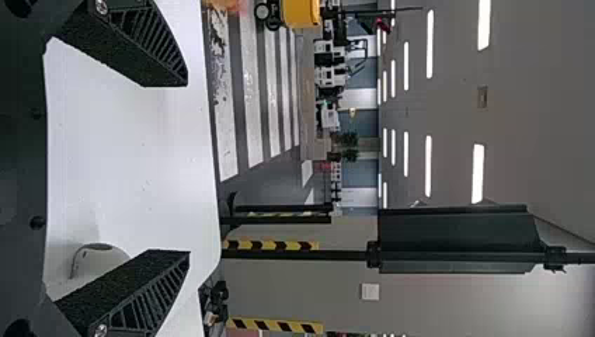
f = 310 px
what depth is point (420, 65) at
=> ~264.6in
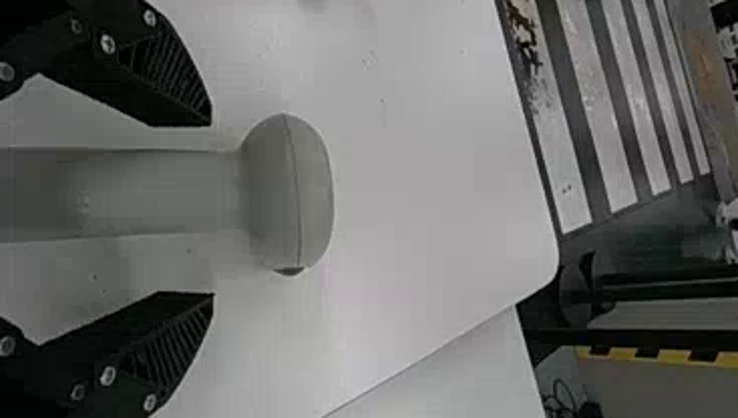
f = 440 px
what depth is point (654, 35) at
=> ~170.8in
